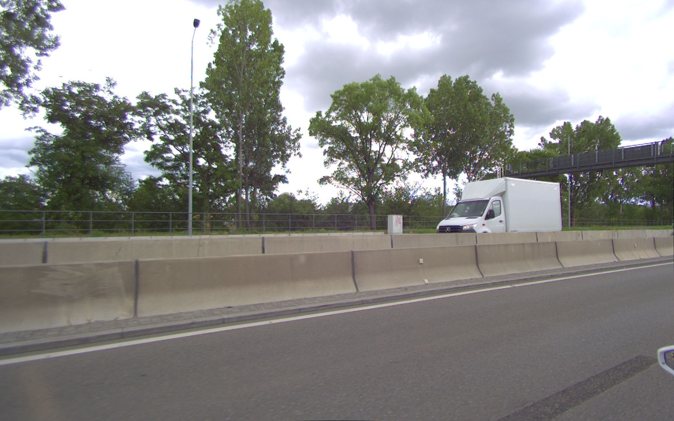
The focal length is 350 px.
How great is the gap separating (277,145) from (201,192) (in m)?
6.91

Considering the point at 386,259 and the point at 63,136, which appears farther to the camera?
the point at 63,136

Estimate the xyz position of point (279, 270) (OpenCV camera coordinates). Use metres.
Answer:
(-1.01, 0.92, 5.76)

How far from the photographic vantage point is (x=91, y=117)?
20.9 meters

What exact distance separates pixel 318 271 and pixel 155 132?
24.1m

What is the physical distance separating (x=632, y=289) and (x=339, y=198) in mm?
33002

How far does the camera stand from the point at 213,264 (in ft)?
17.1

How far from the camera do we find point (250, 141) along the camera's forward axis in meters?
25.4

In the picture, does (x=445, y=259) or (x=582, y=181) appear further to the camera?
(x=582, y=181)

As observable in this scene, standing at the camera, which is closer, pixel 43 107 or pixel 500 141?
pixel 43 107

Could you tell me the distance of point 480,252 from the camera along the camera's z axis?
8389 millimetres

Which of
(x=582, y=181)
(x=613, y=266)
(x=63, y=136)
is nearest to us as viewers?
(x=613, y=266)

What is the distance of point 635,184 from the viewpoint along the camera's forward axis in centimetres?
6731

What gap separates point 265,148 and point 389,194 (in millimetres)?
19259

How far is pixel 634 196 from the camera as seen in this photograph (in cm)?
7552

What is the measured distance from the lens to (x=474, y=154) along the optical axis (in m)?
42.3

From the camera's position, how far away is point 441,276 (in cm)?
752

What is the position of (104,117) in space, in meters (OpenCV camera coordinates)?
(-14.64, -5.73, 21.46)

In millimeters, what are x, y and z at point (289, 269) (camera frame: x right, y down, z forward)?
(-857, 927, 5873)

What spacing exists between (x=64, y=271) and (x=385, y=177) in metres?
32.3

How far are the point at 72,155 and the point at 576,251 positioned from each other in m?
25.0

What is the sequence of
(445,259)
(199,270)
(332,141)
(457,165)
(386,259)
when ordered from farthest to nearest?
(457,165) → (332,141) → (445,259) → (386,259) → (199,270)

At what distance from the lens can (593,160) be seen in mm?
28271
